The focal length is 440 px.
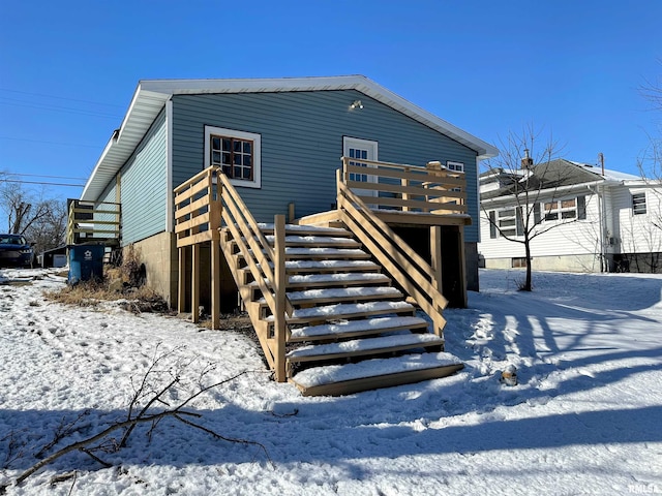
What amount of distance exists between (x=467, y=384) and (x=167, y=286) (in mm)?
6159

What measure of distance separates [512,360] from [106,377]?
449cm

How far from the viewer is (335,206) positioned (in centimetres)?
1047

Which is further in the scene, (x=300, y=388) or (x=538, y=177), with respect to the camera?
(x=538, y=177)

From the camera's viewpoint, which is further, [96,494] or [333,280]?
[333,280]

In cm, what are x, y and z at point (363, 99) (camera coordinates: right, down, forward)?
(85, -388, 1141)

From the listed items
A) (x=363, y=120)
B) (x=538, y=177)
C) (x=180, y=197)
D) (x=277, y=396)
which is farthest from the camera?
(x=538, y=177)

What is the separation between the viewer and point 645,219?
17.7 m

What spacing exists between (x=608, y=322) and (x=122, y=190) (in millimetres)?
13495

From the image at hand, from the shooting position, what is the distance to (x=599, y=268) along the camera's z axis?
18203 mm

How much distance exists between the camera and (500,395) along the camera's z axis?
428 centimetres

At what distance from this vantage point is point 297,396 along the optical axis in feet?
13.3

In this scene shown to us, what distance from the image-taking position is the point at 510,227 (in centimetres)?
2123

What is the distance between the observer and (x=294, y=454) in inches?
117

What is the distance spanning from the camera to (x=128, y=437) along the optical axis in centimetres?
300

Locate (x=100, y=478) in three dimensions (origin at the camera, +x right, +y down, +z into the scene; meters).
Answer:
(-1.32, 1.32, 2.50)

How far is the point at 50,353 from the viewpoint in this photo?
4.88 metres

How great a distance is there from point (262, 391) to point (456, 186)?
647cm

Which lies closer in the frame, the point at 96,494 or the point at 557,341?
the point at 96,494

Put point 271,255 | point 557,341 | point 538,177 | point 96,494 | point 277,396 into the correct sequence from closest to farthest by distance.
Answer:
point 96,494 → point 277,396 → point 271,255 → point 557,341 → point 538,177

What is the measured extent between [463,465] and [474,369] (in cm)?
219

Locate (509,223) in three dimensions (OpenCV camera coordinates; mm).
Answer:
(8732, -1190, 21344)

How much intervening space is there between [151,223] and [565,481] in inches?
368
